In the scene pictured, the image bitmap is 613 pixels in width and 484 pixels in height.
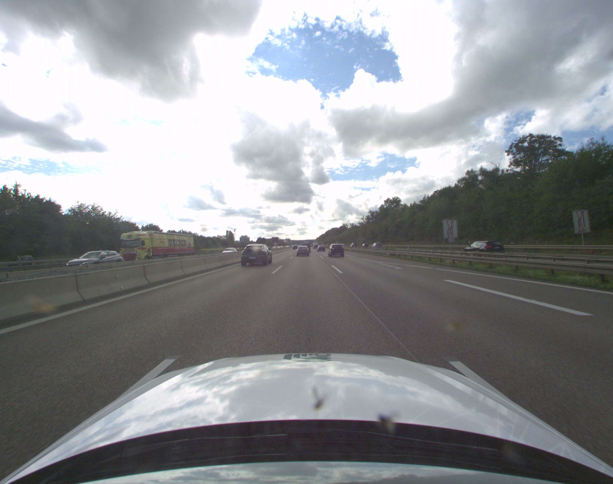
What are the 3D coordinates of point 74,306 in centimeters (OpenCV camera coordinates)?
(-602, 166, 746)

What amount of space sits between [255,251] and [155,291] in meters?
10.5

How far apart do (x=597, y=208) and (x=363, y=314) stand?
33050mm

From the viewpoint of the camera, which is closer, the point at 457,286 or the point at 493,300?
the point at 493,300

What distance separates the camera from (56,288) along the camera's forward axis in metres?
7.61

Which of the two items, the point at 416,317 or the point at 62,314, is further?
the point at 62,314

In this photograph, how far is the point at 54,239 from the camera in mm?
55568

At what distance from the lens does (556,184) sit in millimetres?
32913

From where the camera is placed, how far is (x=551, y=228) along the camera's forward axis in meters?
31.8

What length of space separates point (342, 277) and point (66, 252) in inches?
2645

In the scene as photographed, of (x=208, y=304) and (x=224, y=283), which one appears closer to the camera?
(x=208, y=304)

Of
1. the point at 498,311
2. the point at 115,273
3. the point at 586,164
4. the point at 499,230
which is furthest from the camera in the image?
the point at 499,230

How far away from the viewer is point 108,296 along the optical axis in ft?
30.0

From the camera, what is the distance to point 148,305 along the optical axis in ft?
24.7

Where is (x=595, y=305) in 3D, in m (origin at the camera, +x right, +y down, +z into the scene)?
(6.78, 1.47, 6.92)

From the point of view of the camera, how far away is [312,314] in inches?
248

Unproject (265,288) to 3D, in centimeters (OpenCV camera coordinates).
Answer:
(-147, 162, 1028)

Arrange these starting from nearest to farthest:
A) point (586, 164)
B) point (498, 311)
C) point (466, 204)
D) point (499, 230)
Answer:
point (498, 311) → point (586, 164) → point (499, 230) → point (466, 204)

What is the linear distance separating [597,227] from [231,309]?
35368 mm

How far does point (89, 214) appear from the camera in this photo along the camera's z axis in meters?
66.0

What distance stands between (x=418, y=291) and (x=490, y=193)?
140ft

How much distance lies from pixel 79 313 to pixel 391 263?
1944 centimetres

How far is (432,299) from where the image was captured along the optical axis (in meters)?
7.84
